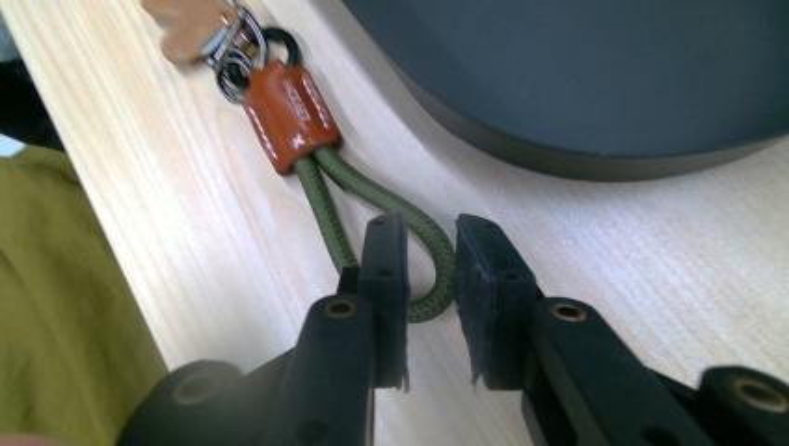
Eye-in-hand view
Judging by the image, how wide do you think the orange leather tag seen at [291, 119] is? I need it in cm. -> It measures about 2.5 centimetres.
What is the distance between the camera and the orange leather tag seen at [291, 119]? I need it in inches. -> Roughly 5.3 inches from the viewpoint.
